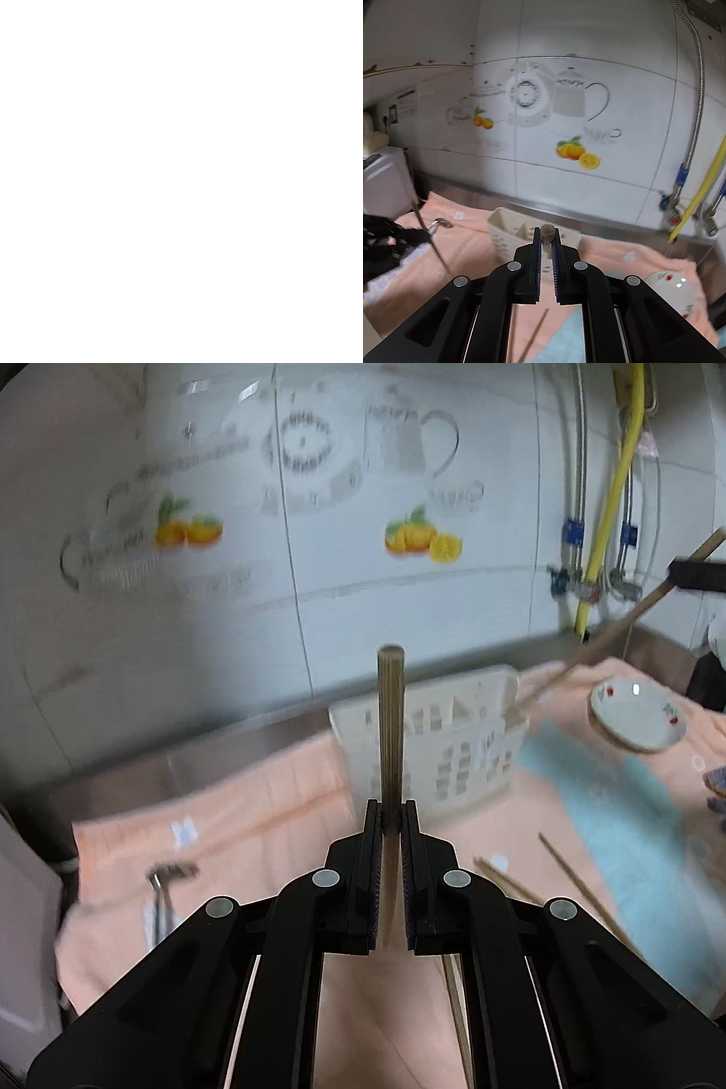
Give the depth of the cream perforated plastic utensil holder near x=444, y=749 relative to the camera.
29.1 centimetres
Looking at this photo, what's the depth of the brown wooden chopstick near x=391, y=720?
10.0 centimetres
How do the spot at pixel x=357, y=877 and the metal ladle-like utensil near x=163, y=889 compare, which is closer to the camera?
The spot at pixel x=357, y=877
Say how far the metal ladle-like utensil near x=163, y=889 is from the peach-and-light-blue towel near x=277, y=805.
16.5 centimetres
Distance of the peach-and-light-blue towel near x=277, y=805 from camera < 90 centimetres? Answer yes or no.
Yes
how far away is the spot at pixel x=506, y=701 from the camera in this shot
35.5 centimetres
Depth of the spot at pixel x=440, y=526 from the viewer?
33.0 centimetres
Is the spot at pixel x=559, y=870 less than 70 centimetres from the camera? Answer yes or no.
Yes
